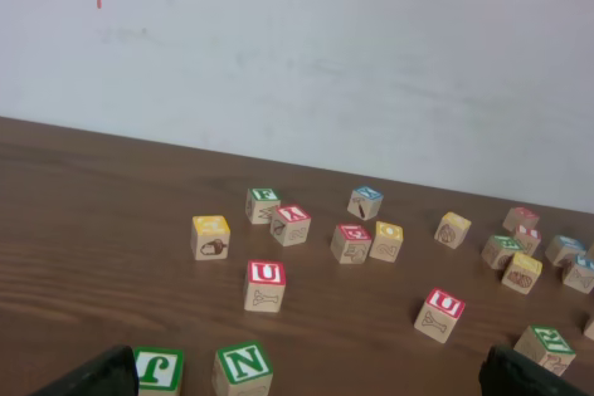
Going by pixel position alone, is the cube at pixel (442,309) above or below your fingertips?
The cube at pixel (442,309) appears above the fingertips in the picture.
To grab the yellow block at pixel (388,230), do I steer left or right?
Right, no doubt.
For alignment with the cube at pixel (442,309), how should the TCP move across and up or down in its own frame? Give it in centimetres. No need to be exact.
The sideways and vertical offset from the gripper's axis to the cube at pixel (442,309) is 12 centimeters to the right and 15 centimeters down.
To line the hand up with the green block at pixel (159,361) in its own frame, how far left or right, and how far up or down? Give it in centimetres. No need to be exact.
Shift 9 centimeters to the left and 11 centimeters down.
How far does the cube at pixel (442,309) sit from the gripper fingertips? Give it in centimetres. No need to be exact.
Estimated at 28 centimeters.
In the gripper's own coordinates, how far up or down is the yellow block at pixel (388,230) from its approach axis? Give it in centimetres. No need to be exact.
Shift 13 centimeters down.
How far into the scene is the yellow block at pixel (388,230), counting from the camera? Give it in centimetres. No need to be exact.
About 44 centimeters.
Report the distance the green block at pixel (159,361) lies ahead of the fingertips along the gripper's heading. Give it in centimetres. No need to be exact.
11 centimeters.
